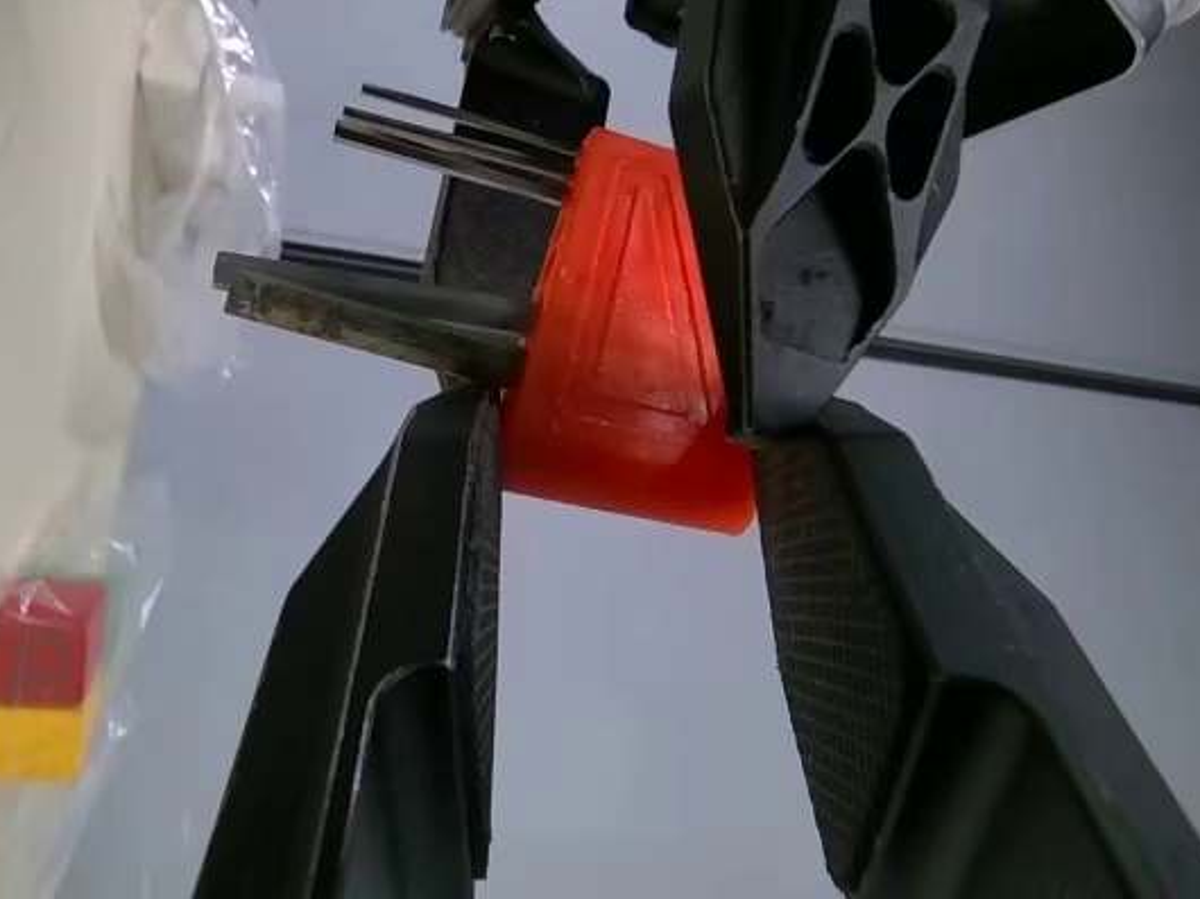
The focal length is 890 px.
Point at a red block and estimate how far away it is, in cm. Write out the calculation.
Position in the image: (48, 621)
Endpoints: (47, 578), (47, 705)
Apparent span = 705 - 578 = 127 px
Actual span ≈ 5.1 cm
Depth = focal length * actual span / apparent span = 890 * 5.1 / 127 = 35.7 cm
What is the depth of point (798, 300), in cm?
8.5
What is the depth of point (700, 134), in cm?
8.4
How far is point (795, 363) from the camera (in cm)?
8.6
